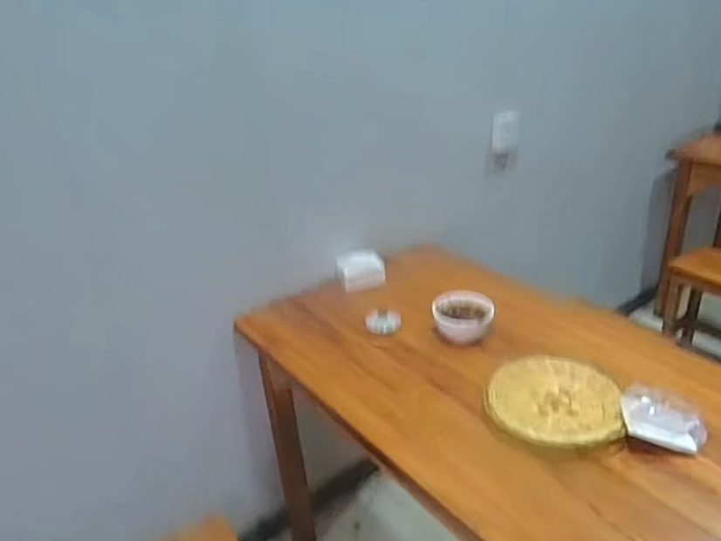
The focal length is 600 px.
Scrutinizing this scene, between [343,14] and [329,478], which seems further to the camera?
[329,478]

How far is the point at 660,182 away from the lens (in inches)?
91.91

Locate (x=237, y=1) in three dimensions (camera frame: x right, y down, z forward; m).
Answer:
(-0.257, -0.565, 1.251)

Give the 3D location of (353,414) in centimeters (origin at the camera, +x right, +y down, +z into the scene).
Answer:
(-1.1, 24.8, 102.3)

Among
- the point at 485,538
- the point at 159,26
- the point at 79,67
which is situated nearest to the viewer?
the point at 485,538

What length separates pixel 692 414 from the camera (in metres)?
0.908

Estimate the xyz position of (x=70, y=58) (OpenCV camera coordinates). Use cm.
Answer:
(-48.2, -35.1, 99.0)

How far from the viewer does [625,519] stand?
809mm

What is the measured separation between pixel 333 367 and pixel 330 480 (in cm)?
70.0

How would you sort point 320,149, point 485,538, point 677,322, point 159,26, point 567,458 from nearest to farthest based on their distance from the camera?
point 485,538 → point 567,458 → point 159,26 → point 320,149 → point 677,322

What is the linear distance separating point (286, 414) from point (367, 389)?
17.22 inches

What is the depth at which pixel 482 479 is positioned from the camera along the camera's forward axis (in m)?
0.879

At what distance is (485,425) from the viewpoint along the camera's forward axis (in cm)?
97.1

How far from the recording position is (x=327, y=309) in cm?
136.1

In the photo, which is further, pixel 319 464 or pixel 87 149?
pixel 319 464

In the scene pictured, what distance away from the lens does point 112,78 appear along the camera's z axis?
1080 millimetres

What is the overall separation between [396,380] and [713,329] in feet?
5.406

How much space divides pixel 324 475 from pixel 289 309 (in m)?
0.597

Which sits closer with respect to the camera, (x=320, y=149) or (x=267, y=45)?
(x=267, y=45)

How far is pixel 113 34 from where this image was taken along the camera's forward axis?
3.474 feet

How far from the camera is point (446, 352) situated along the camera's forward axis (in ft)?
3.859

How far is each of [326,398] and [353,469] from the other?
0.773 meters

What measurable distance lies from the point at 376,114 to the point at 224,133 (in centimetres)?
42.0
